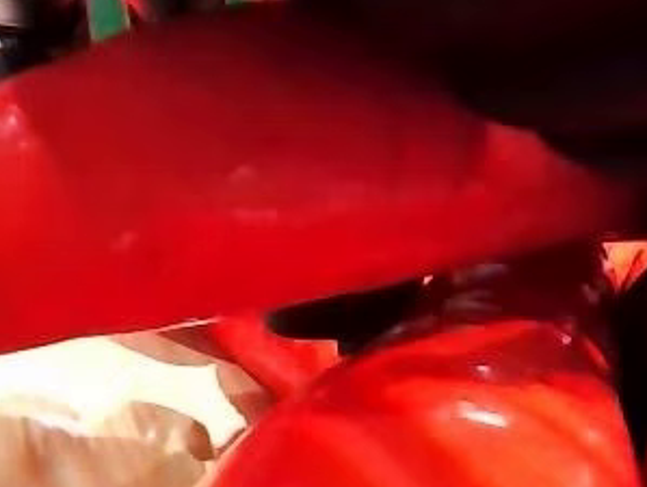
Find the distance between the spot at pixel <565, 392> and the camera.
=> Close to 76 millimetres.
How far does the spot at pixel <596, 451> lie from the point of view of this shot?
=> About 70 millimetres.
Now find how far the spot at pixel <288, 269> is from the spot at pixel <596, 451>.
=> It comes to 39 millimetres.
